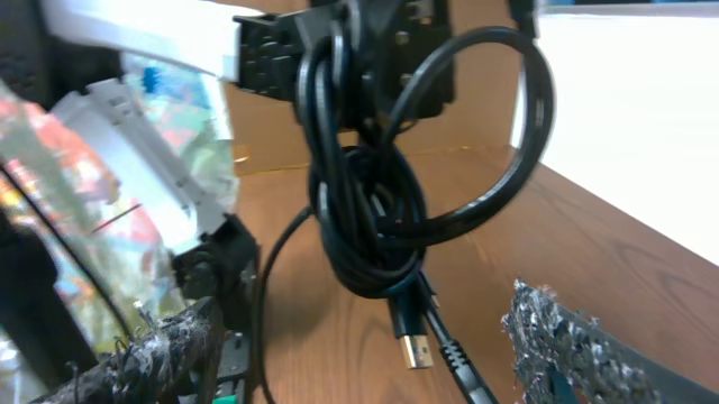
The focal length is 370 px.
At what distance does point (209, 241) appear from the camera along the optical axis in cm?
42.2

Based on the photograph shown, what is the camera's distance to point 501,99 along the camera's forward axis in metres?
1.040

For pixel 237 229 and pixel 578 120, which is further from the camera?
pixel 578 120

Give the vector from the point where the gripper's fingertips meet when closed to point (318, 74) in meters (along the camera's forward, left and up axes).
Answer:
(0.031, 0.013, 0.078)

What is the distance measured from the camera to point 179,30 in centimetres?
28.9

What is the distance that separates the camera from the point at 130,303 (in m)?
1.112

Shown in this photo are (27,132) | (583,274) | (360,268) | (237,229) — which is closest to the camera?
(360,268)

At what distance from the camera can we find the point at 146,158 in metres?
0.384

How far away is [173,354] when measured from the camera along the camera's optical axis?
0.232 feet

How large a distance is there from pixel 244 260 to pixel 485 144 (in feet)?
2.825

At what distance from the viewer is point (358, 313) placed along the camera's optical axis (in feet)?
1.768

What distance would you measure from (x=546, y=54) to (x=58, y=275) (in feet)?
3.487

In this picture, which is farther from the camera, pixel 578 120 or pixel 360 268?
pixel 578 120

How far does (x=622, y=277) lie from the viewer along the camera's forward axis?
582 mm

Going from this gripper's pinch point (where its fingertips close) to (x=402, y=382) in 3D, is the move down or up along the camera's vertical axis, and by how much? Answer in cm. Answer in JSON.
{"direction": "down", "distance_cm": 18.5}

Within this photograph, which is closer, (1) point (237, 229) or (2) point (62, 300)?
(2) point (62, 300)

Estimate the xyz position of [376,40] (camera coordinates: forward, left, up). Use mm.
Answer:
(139, -8, 61)

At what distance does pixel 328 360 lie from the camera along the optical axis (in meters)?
0.470

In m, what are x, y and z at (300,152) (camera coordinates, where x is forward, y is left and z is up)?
(1.024, 0.156, 0.135)

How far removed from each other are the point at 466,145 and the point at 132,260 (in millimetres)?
1036

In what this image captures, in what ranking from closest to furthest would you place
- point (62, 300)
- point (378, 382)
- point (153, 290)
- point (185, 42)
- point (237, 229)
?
point (62, 300) < point (185, 42) < point (378, 382) < point (237, 229) < point (153, 290)

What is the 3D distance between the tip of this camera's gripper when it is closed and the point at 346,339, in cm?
43.3

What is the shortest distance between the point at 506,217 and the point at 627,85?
1.139 ft

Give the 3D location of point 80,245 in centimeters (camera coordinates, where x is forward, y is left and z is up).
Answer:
(100.2, 76.5, -12.5)

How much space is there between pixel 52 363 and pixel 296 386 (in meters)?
0.314

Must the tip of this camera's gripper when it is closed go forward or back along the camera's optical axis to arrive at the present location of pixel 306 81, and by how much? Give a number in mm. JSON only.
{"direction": "forward", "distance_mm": 29}

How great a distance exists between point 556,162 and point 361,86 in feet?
3.113
